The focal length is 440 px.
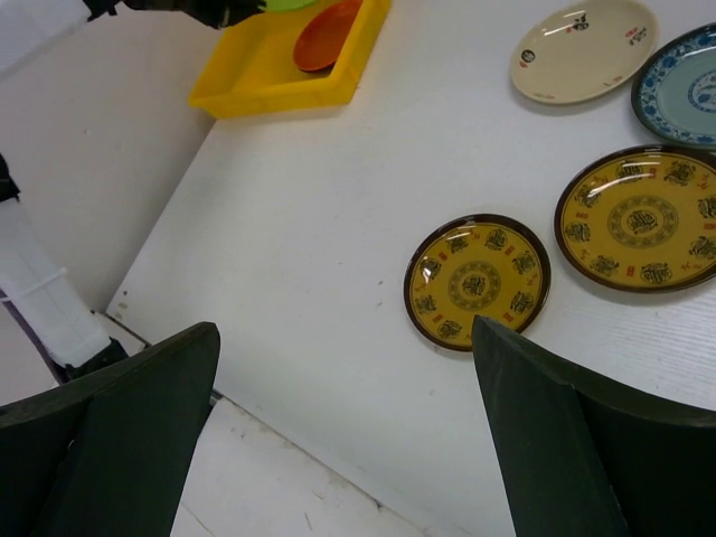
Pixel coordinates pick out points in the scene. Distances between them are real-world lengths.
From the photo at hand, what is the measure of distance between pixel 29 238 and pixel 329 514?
16.29 inches

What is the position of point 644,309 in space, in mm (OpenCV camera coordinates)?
(244, 32, 375)

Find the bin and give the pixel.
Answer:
[269,78]

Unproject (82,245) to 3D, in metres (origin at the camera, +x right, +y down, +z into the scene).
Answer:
(-0.491, -0.046, 0.774)

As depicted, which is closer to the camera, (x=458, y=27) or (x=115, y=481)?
(x=115, y=481)

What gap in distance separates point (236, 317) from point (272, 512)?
10.22 inches

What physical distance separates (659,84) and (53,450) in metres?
0.555

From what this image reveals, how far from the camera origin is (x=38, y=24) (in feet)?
1.393

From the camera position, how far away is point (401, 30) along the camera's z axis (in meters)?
0.694

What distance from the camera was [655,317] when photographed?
36.9 cm

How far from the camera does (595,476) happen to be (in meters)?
0.071

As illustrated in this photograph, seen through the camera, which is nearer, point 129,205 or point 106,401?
point 106,401

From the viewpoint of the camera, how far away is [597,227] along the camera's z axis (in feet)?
1.370

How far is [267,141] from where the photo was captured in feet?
2.482

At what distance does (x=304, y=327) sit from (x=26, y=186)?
1.714 ft

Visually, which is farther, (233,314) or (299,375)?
(233,314)

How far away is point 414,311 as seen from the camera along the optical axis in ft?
1.555

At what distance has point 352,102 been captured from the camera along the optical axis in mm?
682
